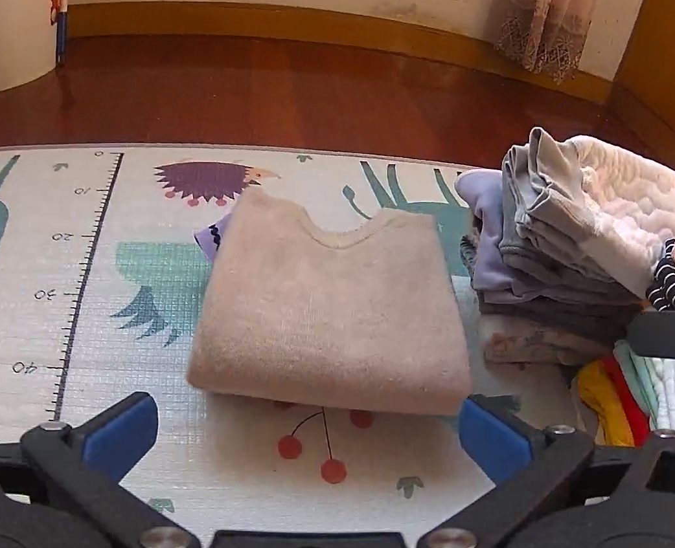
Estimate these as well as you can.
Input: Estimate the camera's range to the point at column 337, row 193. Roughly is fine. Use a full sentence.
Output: The photo places the point at column 337, row 193 at a depth of 708 millimeters.
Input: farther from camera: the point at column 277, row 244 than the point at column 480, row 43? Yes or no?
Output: No.
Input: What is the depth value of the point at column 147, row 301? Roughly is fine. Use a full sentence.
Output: In camera coordinates, the point at column 147, row 301 has a depth of 501 millimeters.
